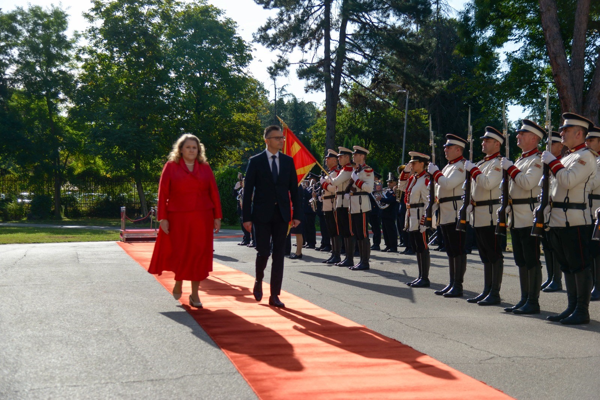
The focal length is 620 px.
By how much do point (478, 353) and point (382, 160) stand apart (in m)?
48.4

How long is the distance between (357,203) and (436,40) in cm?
3195

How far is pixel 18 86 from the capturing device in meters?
39.1

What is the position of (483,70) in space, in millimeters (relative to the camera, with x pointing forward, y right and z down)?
(27812, 8254, -5797)

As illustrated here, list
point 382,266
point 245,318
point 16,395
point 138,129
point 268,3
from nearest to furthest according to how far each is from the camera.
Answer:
point 16,395 → point 245,318 → point 382,266 → point 268,3 → point 138,129

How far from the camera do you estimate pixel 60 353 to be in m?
4.80

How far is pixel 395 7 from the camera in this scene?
28.1 m

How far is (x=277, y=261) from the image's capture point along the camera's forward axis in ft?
23.2

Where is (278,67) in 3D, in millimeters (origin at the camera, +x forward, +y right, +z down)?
(28609, -1013, -6119)

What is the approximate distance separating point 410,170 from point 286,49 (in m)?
19.9

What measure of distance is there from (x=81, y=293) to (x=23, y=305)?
99cm

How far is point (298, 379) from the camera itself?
13.9ft

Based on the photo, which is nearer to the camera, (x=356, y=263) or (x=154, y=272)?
(x=154, y=272)

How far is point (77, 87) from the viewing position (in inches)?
1521

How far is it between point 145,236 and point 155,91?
62.4 feet

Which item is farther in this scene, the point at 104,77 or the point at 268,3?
the point at 104,77

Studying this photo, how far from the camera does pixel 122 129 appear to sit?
109 feet

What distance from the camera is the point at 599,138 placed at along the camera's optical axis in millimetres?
7660

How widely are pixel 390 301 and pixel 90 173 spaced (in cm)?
3338

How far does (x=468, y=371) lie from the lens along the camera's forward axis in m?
4.51

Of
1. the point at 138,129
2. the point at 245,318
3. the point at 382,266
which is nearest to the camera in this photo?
the point at 245,318

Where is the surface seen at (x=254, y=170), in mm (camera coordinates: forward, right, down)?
(7102, -518, -342)
